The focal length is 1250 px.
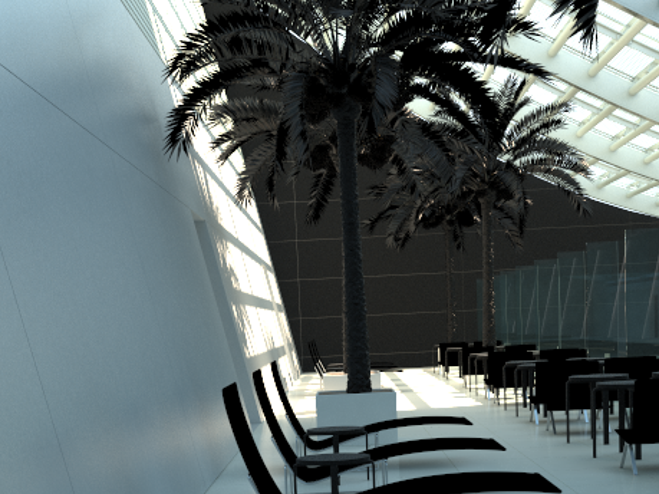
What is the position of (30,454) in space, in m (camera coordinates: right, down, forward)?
(-1.47, 1.00, 6.04)

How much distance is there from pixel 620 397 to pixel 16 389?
861cm

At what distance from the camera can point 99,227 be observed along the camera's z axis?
10.0m

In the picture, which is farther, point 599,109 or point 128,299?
point 599,109

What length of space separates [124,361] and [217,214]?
1368 cm

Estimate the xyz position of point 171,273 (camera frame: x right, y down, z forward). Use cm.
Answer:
(-171, 29, 1376)

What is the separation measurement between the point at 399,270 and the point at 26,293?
112ft

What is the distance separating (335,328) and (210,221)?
20.1m

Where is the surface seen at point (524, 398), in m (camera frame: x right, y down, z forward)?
(3.22, 2.48, 20.62)

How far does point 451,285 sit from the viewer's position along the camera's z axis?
37530 mm

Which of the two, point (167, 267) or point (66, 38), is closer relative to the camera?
point (66, 38)

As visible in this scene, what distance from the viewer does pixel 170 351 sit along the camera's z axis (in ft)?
39.1

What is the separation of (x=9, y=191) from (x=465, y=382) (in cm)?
2058

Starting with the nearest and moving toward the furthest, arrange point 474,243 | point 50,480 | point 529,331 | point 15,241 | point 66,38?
point 50,480
point 15,241
point 66,38
point 529,331
point 474,243

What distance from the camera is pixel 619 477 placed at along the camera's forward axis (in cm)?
1129

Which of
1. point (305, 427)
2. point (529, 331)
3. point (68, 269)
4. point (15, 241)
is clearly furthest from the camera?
point (529, 331)

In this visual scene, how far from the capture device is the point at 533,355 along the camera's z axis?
24.3 metres

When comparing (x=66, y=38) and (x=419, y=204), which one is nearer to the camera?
(x=66, y=38)

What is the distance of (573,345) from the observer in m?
23.9

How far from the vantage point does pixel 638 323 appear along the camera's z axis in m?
18.2

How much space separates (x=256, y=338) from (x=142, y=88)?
8.54 m

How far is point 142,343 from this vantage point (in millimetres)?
10433

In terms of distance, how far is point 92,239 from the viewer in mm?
9555
